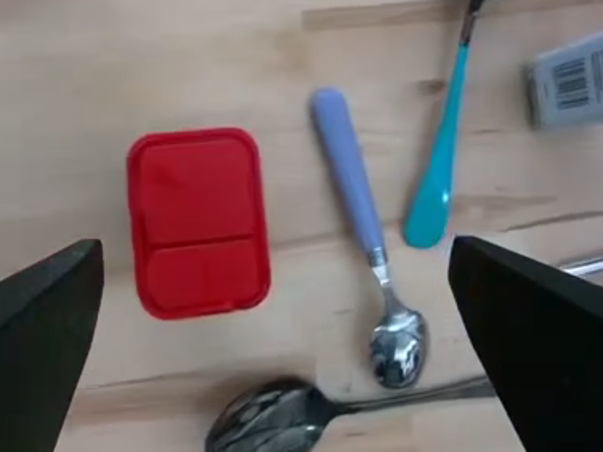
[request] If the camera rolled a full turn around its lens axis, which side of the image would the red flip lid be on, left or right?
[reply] left
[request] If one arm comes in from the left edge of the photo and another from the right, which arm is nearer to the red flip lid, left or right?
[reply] left
